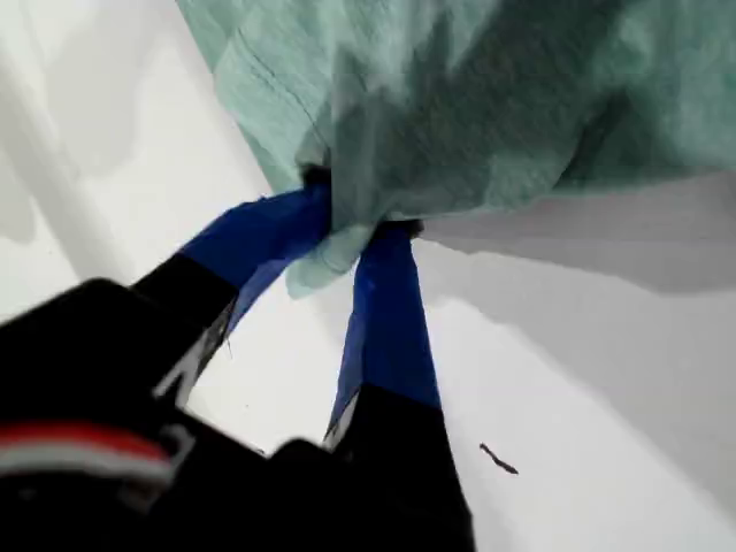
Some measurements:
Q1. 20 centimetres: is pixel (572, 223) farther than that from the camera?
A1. no

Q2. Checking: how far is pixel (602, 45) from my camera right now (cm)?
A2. 10.1

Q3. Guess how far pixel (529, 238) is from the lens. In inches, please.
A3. 5.4

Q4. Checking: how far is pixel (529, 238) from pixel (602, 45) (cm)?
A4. 4.9

